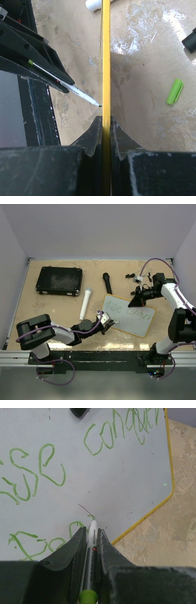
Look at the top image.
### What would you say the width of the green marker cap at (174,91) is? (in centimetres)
1.6

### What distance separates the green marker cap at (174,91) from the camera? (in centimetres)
25.0

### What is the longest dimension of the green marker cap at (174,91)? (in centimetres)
4.1

